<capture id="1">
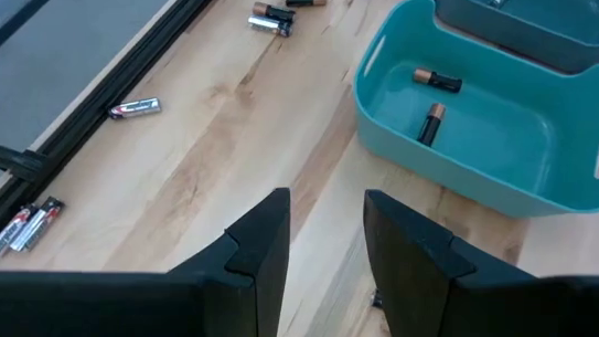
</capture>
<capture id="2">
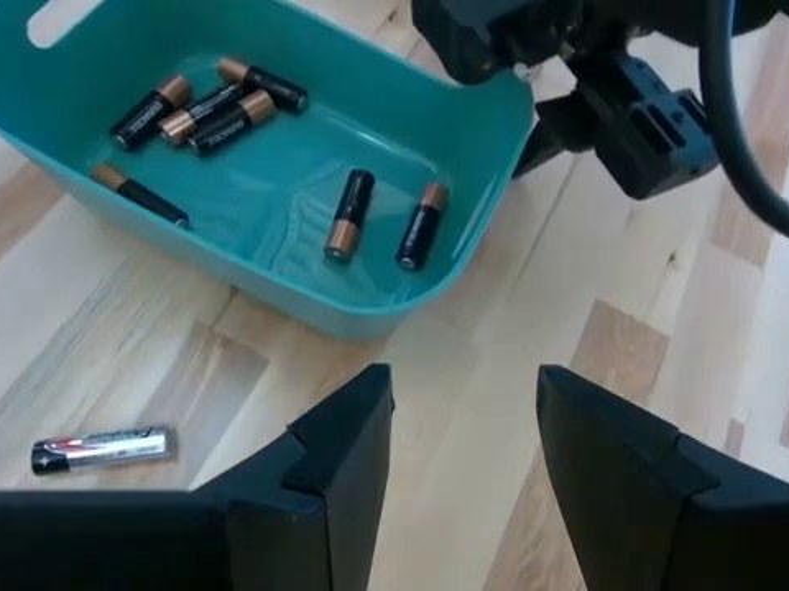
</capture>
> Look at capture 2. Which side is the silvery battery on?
left
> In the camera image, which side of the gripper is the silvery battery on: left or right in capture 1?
left
